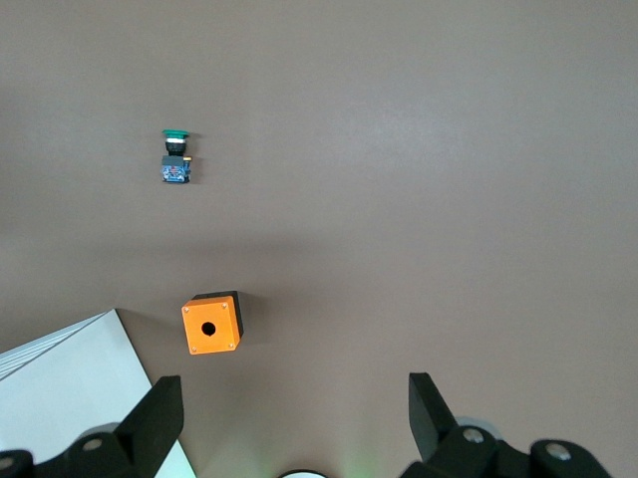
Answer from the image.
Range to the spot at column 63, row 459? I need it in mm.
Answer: 101
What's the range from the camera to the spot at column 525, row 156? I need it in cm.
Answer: 59.2
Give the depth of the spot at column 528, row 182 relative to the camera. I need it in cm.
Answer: 59.8
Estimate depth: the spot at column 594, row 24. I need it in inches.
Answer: 22.0
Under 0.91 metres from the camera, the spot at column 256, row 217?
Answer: yep
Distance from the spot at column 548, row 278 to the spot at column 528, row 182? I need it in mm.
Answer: 161
